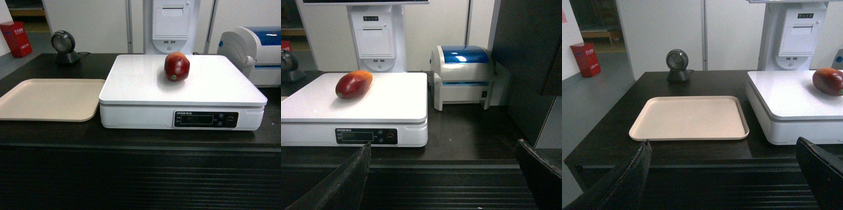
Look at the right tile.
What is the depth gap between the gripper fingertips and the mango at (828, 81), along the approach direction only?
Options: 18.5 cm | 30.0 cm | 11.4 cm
30.0 cm

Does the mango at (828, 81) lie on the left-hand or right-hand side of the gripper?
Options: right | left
right

